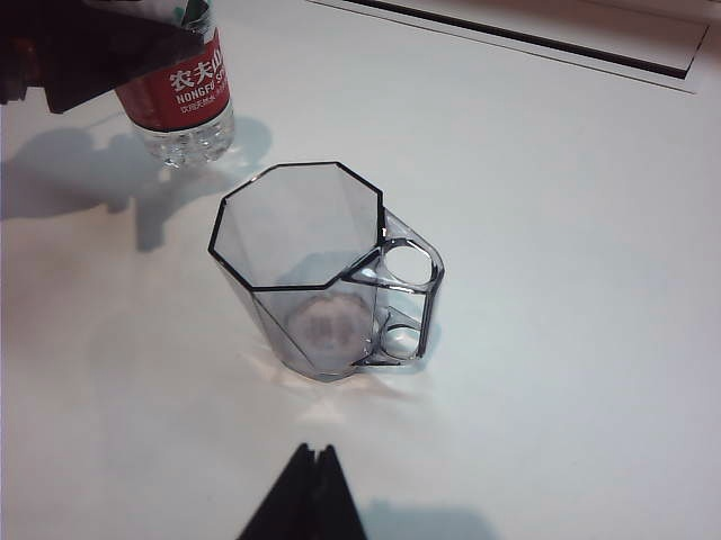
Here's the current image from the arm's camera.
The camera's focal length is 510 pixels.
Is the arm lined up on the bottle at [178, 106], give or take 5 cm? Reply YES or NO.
NO
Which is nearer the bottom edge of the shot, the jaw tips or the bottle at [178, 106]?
the jaw tips
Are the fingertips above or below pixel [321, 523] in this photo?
above
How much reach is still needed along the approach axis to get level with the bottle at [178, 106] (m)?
0.252
